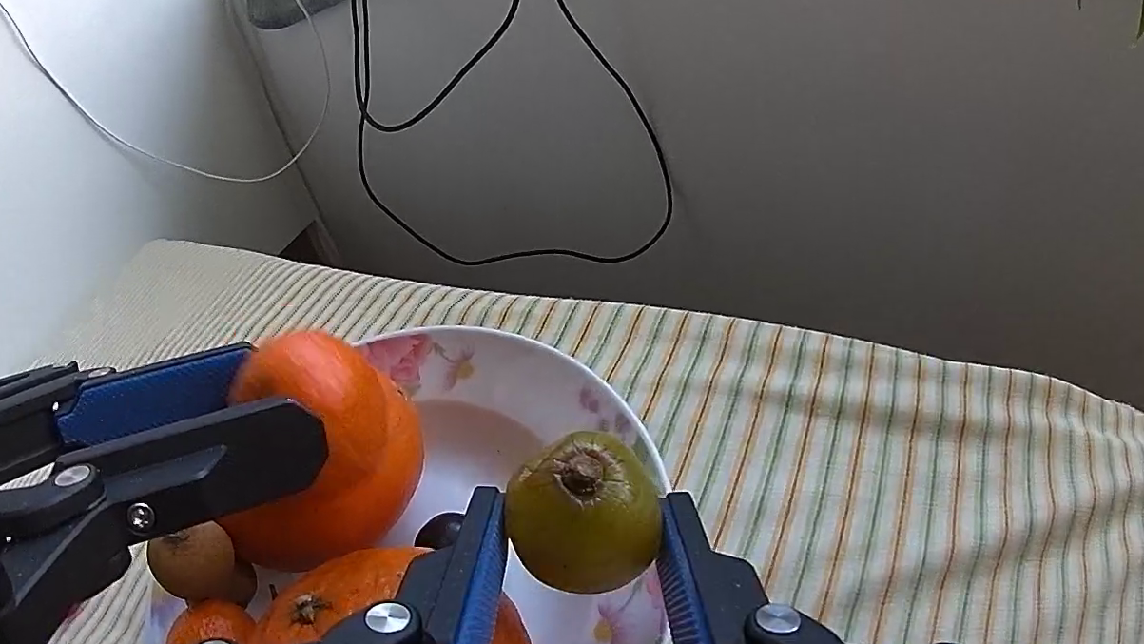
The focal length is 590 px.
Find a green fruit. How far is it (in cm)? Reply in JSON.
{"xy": [583, 513], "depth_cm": 10.3}
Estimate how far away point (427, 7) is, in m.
0.382
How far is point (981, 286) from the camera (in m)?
0.366
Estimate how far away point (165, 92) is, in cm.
42.2
